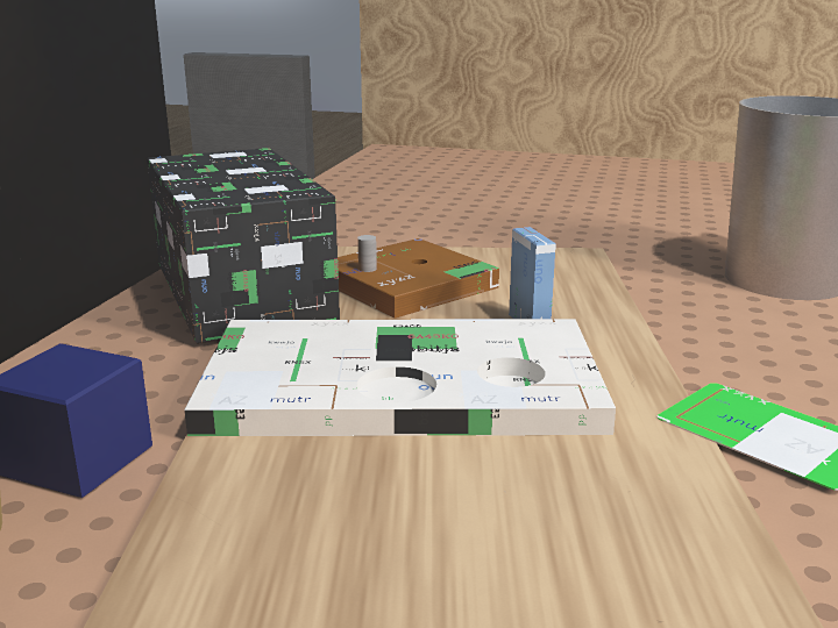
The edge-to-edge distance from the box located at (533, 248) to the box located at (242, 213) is 10.3 centimeters.
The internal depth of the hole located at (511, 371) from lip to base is 1.0 centimeters.
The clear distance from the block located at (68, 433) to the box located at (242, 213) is 9.9 centimeters.
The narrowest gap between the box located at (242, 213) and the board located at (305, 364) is 0.6 centimeters.
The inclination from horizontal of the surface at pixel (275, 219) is 90°.
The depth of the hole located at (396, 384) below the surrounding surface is 0.6 centimeters.
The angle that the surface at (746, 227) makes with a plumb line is 3°.
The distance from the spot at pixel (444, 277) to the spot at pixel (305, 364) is 14.9 centimeters.
